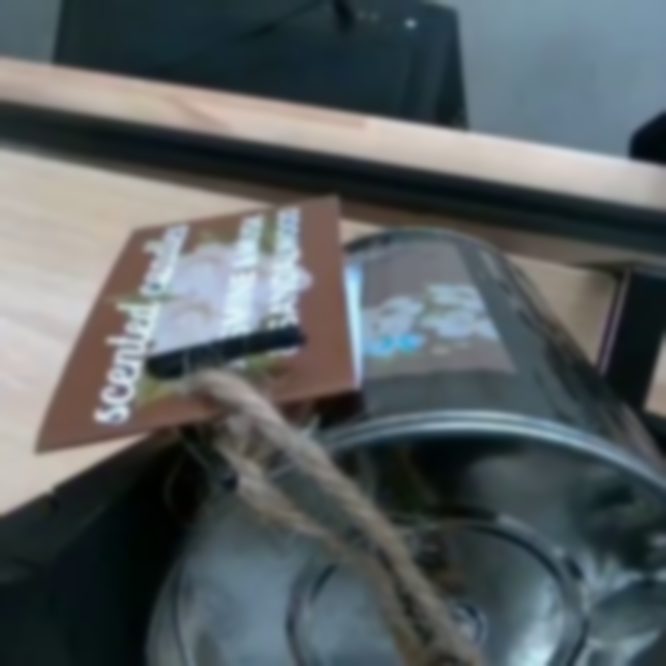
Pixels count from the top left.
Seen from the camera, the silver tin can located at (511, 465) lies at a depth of 7.0 cm.
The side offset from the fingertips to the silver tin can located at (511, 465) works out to 0.6 cm right.
